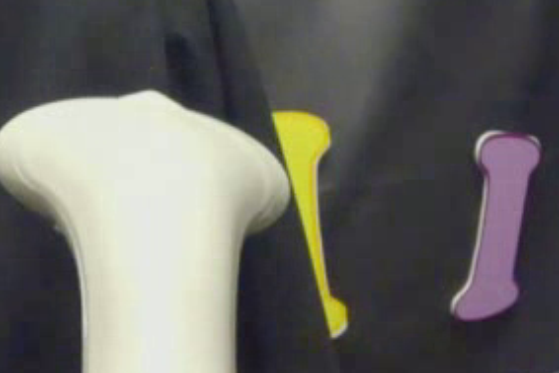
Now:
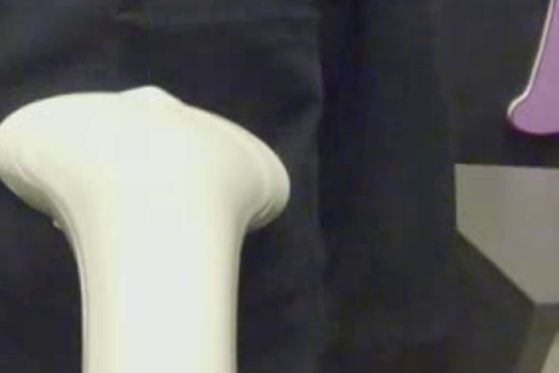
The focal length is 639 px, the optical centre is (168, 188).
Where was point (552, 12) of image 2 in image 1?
[487, 195]
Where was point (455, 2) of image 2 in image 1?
[384, 206]
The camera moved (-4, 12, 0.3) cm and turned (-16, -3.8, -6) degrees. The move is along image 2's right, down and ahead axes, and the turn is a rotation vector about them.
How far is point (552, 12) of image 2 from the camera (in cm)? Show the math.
In image 1: (487, 195)
Lens distortion: too large to triangulate
Depth ≈ 72.5 cm
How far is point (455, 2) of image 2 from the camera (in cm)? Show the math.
In image 1: (384, 206)
Lens distortion: too large to triangulate
Depth ≈ 72.5 cm
